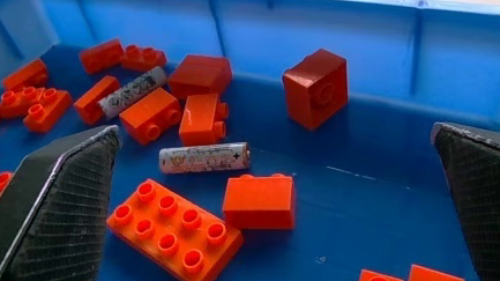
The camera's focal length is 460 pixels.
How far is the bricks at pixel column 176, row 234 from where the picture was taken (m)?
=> 0.199 meters
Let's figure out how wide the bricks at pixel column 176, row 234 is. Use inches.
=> 1.2 inches
